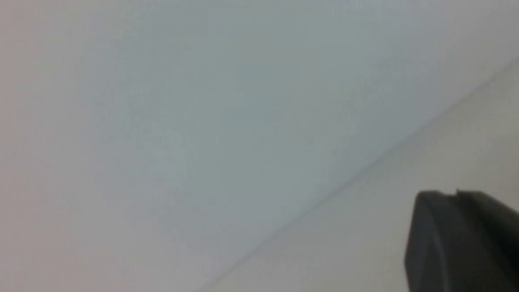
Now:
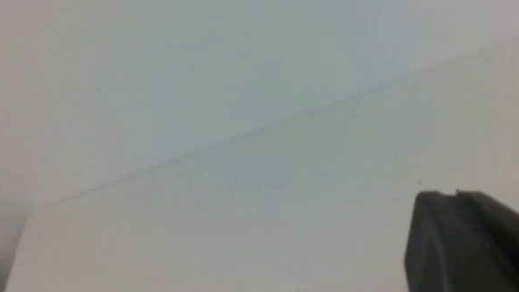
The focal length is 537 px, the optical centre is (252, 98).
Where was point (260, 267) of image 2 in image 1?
out of view
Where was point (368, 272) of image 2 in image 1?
out of view
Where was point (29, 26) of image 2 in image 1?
[43, 218]
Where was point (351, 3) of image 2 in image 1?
[357, 86]
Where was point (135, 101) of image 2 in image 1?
[167, 246]
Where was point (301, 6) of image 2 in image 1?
[309, 105]
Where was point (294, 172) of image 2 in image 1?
[351, 282]
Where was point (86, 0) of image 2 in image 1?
[93, 175]
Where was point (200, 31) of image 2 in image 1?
[215, 162]
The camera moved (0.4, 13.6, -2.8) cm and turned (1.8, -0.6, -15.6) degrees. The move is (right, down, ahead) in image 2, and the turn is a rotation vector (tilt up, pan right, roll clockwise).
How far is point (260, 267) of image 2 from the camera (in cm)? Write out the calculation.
Match in image 1: out of view, so can't triangulate
Depth by eye: about 43.4 cm
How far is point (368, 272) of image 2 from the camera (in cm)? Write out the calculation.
Match in image 1: out of view, so can't triangulate
Depth by eye: about 39.7 cm
